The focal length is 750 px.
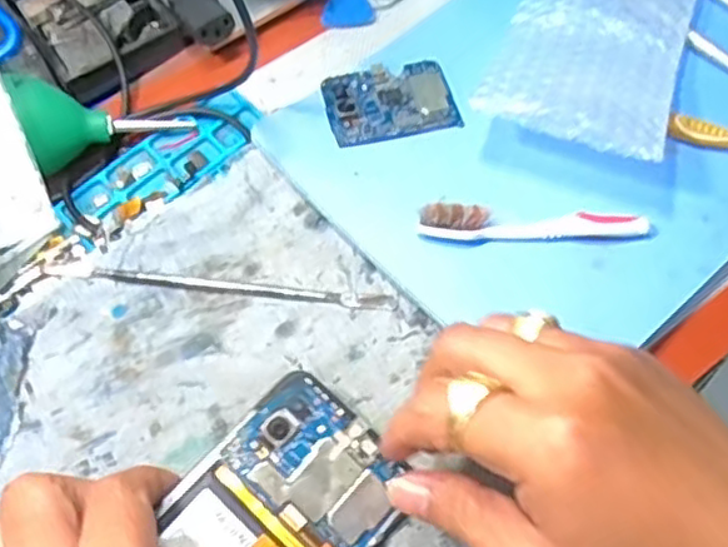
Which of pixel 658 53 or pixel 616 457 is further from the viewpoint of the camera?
pixel 658 53

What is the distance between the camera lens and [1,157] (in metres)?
0.341

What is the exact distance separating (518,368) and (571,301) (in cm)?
11.4

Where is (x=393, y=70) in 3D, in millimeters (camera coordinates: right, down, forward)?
(16, -109, 407)

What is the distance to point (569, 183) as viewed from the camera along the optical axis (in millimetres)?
369

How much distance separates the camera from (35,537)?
24.7 centimetres

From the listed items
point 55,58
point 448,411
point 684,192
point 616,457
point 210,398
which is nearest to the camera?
point 616,457

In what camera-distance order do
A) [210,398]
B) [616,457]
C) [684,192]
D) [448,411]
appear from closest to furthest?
[616,457] < [448,411] < [210,398] < [684,192]

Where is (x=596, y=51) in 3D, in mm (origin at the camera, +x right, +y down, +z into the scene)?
(114, -109, 370)

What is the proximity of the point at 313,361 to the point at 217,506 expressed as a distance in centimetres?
7.7

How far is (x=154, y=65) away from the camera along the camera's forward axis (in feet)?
1.402

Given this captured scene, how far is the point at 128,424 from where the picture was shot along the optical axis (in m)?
0.325

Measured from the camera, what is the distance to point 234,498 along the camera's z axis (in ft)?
0.937

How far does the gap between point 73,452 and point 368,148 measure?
197 mm

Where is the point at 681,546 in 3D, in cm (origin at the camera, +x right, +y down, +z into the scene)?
(8.9, 7.7, 20.7)

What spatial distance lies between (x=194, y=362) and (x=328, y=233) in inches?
3.45

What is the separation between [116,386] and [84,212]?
93mm

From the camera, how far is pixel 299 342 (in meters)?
0.338

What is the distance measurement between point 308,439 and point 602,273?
15.4 centimetres

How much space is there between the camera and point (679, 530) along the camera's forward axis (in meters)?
0.207

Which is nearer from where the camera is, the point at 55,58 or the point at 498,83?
the point at 498,83

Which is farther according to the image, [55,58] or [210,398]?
[55,58]

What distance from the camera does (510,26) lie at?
403 millimetres
